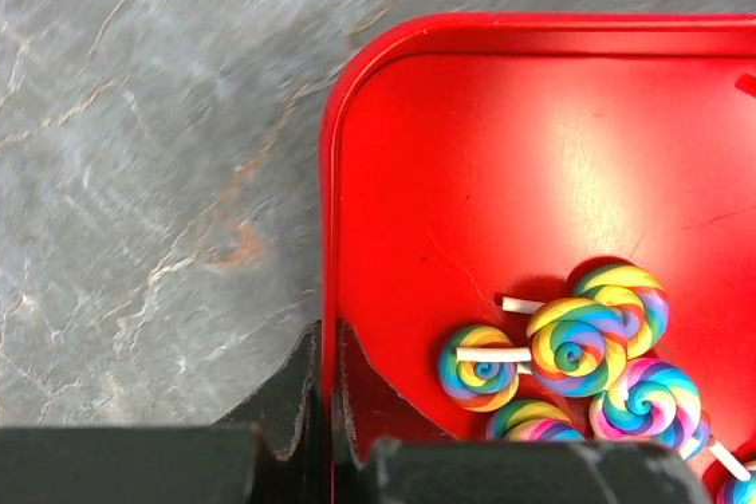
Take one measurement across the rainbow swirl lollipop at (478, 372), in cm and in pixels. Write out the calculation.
Actual size ≈ 2.6 cm
Endpoints: (472, 326), (483, 411)
Size in the image = √((483 − 472)² + (411 − 326)²) = 86 px
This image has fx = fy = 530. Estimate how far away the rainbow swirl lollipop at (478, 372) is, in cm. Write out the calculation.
Distance = focal length × actual size / size in the image = 530 × 2.6 / 86 = 16.0 cm
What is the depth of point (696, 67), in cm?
13.0
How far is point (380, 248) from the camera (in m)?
0.147
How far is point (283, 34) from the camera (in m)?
0.146
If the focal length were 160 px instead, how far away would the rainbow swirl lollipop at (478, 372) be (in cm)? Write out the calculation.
Distance = focal length × actual size / size in the image = 160 × 2.6 / 86 = 4.8 cm
